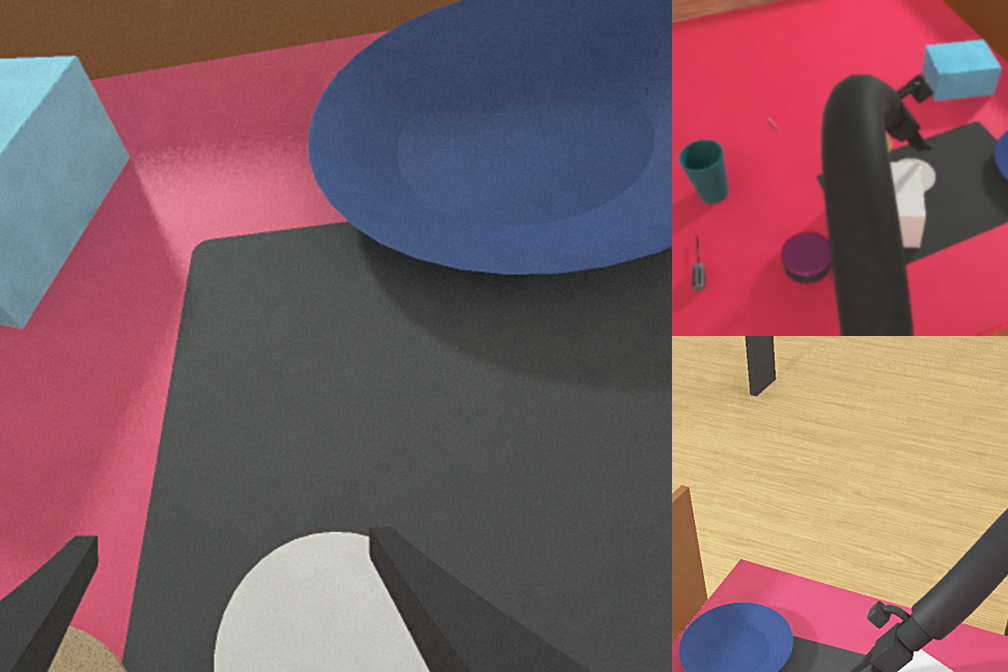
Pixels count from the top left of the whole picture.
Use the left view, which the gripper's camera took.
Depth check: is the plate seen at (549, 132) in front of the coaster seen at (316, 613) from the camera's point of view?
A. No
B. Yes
A

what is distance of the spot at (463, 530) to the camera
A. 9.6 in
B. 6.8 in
A

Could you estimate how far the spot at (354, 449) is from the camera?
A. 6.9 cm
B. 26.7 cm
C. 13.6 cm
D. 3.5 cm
B

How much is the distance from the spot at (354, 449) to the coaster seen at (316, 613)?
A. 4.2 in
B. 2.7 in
B

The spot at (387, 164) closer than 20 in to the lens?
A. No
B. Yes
B

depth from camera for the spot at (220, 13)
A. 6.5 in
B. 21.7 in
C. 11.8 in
B

